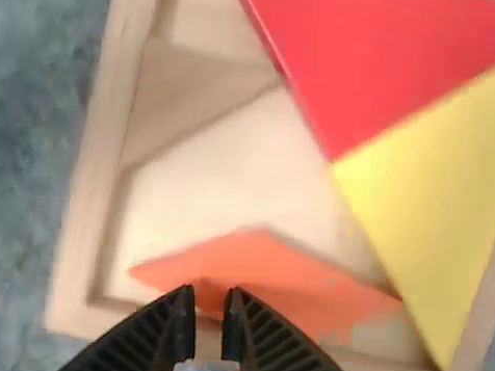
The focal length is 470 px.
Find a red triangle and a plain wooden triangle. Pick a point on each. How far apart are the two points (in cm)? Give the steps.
Red triangle: at (368, 51), depth ≈ 11.8 cm
Plain wooden triangle: at (188, 88), depth ≈ 12.1 cm
Difference in the image plane ≈ 4.6 cm
Depth difference = 12.1 - 11.8 = 0.3 cm
Straight-line distance = √(difference in the image plane² + depth difference²) = √(4.6² + 0.3²) = 4.6 cm
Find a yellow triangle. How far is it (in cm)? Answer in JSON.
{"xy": [428, 187], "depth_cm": 12.2}
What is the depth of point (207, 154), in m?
0.125
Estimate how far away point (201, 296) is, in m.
0.130
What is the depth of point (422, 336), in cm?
13.1
